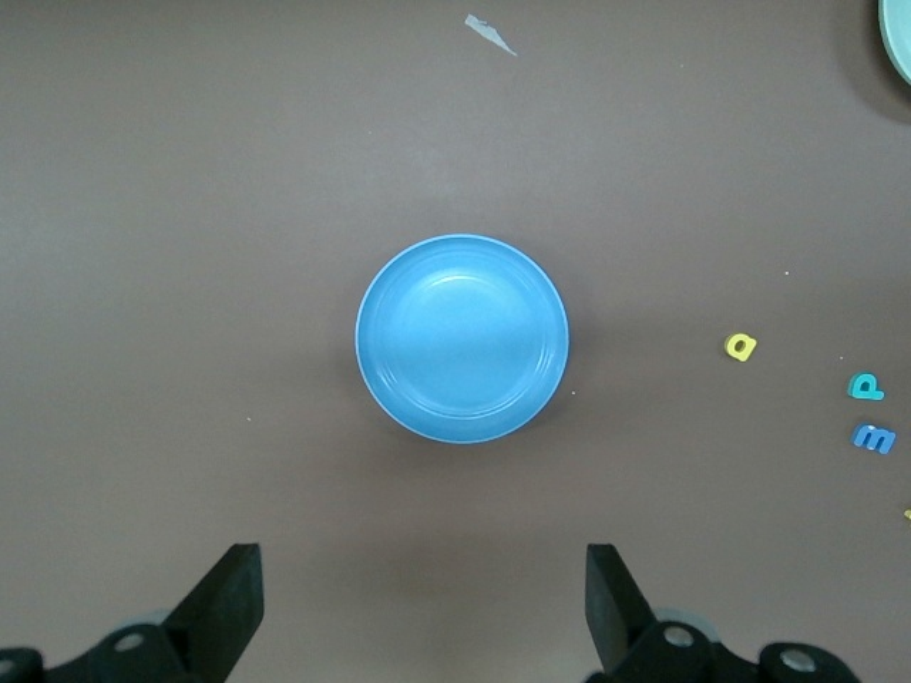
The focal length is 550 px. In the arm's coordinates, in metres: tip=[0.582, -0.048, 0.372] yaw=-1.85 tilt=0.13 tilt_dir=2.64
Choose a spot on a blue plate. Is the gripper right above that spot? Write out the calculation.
Blue plate: pixel (463, 330)
Going straight down, the gripper lands at: (460, 328)
Gap right in the image ~ 0.003 m
Gap up in the image ~ -0.002 m
Image right, in the arm's axes = (cos(yaw), sin(yaw)) = (cos(-1.85), sin(-1.85)) = (-0.276, -0.961)
Image up, in the arm's axes = (-sin(yaw), cos(yaw)) = (0.961, -0.276)
Move = gap right * image right + gap up * image up = 0.003 * (-0.276, -0.961) + (-0.002) * (0.961, -0.276) = (-0.003, -0.002) m
Target = tip + move = (0.582, -0.048) + (-0.003, -0.002) = (0.579, -0.050) m
Length of the move = sqrt((-0.003)**2 + (-0.002)**2) = 0.004 m
Lined up (within 0.02 m)? 0.004 < 0.02, so yes
